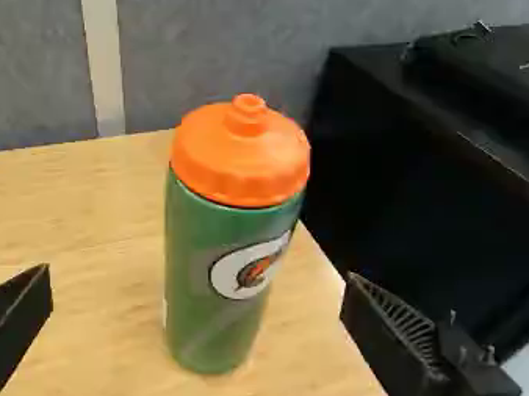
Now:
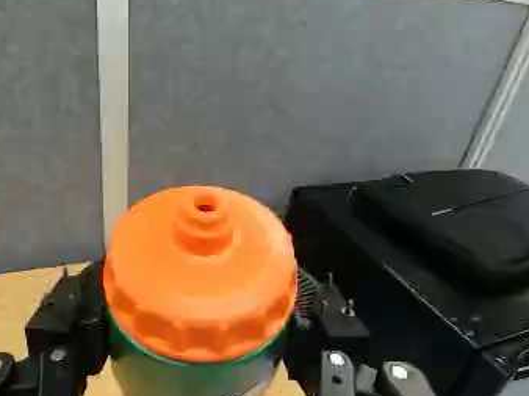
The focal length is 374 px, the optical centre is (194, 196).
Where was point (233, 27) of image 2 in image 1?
out of view
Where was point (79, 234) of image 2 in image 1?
[62, 108]
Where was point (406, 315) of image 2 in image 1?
[479, 191]
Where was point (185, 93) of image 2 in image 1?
out of view
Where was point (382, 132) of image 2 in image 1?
out of view
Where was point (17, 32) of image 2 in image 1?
out of view
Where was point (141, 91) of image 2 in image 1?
out of view
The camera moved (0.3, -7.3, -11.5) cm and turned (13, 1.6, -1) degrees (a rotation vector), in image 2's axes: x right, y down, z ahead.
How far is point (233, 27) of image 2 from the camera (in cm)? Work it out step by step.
Same point in image 1: out of view, so can't triangulate
Depth by eye ≈ 55.8 cm
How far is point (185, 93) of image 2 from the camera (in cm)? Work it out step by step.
Same point in image 1: out of view, so can't triangulate
Depth by eye ≈ 58.5 cm
